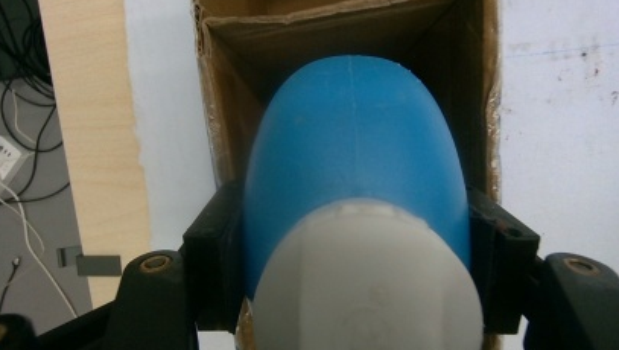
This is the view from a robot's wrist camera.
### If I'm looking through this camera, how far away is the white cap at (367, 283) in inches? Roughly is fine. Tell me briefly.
Close to 2 inches.

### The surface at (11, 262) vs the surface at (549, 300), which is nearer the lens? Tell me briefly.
Should be the surface at (549, 300).

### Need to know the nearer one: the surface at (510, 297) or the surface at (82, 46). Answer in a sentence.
The surface at (510, 297) is nearer.

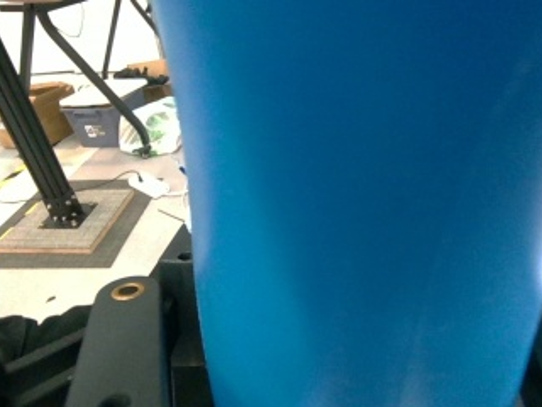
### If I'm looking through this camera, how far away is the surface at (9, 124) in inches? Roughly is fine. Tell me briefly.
Close to 55 inches.

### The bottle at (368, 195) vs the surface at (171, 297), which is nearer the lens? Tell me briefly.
Should be the bottle at (368, 195).

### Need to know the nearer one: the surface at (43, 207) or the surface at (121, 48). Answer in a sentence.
The surface at (43, 207) is nearer.

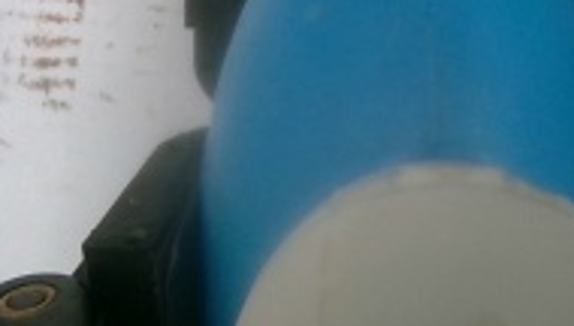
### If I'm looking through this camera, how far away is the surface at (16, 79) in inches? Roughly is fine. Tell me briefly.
Close to 14 inches.

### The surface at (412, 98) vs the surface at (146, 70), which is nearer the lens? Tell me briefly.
Should be the surface at (412, 98).

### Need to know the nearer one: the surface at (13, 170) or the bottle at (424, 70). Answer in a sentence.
The bottle at (424, 70) is nearer.

